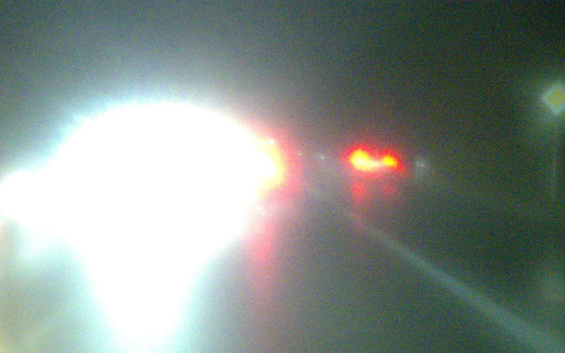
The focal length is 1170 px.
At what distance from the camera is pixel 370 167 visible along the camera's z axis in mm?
50423

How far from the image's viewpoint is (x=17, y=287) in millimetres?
11839

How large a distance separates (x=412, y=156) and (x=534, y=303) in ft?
91.2

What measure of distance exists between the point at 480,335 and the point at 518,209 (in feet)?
60.0

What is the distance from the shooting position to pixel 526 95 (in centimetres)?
2707

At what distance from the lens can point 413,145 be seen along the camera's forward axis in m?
54.8

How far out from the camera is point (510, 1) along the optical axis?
26.9 m

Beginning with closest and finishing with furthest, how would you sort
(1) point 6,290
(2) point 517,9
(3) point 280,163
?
(1) point 6,290 → (3) point 280,163 → (2) point 517,9

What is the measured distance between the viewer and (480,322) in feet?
34.6

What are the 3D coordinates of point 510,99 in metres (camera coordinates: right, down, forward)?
(5.29, -1.78, 27.16)

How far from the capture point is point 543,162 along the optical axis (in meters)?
27.1

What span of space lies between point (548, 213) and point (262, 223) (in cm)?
684

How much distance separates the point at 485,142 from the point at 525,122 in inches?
40.0

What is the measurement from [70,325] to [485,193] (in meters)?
18.6

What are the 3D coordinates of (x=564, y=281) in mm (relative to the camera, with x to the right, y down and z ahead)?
(6535, 2423, 27171)

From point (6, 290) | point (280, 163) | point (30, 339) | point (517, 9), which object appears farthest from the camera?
point (517, 9)

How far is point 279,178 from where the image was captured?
2511 cm

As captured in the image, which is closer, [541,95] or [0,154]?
[0,154]

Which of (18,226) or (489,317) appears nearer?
(489,317)

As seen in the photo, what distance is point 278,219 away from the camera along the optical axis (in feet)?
82.5

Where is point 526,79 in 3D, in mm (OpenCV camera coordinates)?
(5645, -2233, 27052)

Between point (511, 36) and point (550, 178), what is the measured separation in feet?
11.1
